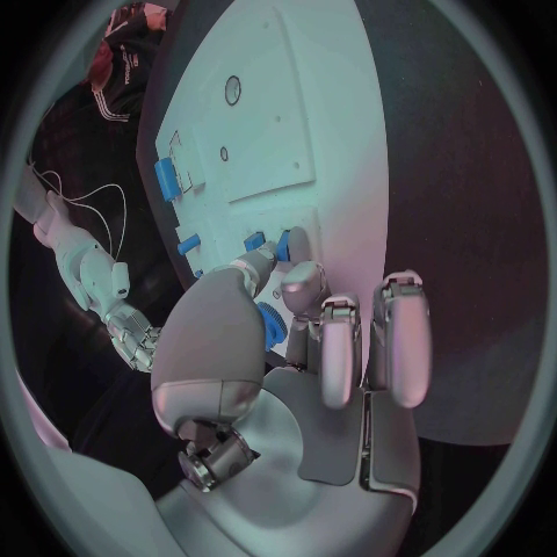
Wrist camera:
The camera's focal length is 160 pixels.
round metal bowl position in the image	not in view
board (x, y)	(268, 139)
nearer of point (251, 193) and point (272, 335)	point (251, 193)
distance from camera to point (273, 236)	14.5cm
